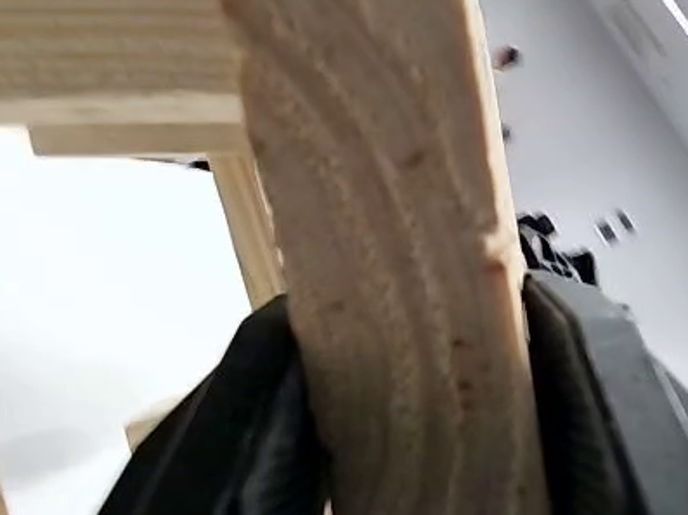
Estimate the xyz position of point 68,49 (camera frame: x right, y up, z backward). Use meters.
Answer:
(-0.050, 0.039, -0.105)

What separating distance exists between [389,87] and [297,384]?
39 millimetres

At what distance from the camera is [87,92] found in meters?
0.106

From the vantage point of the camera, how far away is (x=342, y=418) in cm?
7.1

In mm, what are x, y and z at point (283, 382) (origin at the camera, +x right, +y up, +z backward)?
(-7, -15, -67)

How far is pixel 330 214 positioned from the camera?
6.8 centimetres

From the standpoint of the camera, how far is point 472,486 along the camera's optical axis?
6.7 cm

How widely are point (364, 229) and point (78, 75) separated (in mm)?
71

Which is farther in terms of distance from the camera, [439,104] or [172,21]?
[172,21]

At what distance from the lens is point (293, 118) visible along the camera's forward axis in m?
0.068

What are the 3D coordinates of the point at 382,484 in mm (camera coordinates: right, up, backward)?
(5, -30, -71)

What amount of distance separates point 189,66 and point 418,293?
0.209ft

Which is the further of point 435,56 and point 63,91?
point 63,91

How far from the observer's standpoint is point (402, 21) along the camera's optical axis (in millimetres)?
63

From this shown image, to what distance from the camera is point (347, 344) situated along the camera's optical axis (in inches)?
2.73

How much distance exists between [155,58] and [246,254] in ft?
0.465

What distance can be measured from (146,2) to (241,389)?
0.073m

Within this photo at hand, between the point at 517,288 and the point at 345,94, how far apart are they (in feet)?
0.107

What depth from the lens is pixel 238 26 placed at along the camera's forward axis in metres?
0.069

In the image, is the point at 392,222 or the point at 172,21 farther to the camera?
the point at 172,21

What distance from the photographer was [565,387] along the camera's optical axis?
6.0 cm
